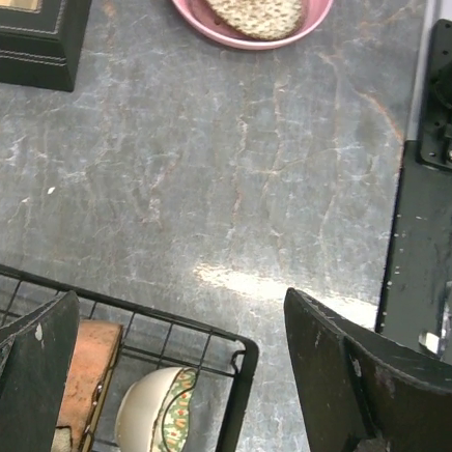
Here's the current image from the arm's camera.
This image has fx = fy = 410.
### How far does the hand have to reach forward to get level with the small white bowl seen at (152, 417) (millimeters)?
10 mm

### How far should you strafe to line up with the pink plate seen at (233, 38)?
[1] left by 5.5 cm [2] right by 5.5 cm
[2]

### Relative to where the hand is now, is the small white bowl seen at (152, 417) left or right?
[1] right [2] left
[2]

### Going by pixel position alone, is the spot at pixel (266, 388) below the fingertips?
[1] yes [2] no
[1]

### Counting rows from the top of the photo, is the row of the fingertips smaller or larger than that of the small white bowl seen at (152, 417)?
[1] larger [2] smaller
[2]

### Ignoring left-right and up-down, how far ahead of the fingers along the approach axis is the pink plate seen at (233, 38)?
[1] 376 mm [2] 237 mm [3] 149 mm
[1]

